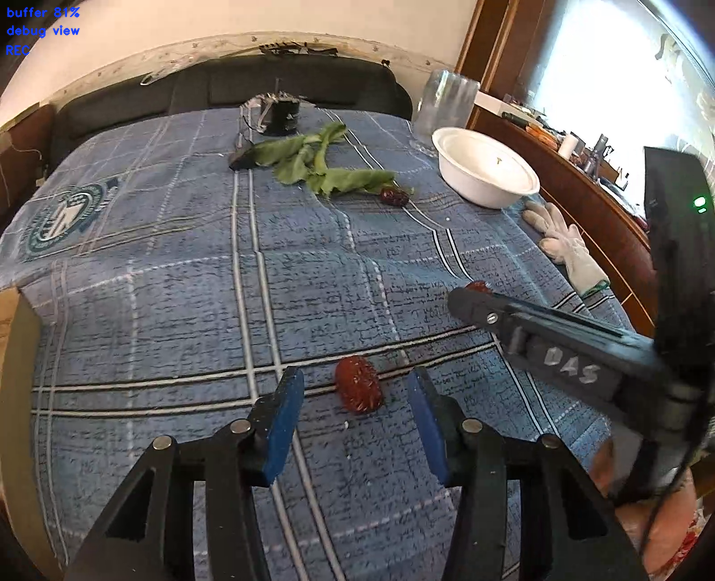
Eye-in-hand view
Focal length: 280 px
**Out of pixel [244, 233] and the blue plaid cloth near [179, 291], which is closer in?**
The blue plaid cloth near [179, 291], it seems.

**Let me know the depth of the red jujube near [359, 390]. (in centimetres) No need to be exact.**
It's about 12 centimetres away.

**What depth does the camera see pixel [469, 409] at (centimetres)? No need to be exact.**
Looks like 14 centimetres.

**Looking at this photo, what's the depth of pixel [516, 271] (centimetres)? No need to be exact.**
Pixel [516, 271] sits about 22 centimetres away.

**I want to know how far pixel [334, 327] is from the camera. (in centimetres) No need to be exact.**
Close to 15 centimetres.

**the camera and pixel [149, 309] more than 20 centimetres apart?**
No

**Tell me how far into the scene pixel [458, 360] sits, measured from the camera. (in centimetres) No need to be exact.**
16 centimetres, roughly.

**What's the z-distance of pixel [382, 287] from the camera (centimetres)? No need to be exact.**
17 centimetres or so.

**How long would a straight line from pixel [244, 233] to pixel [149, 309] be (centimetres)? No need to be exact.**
I get 9 centimetres.

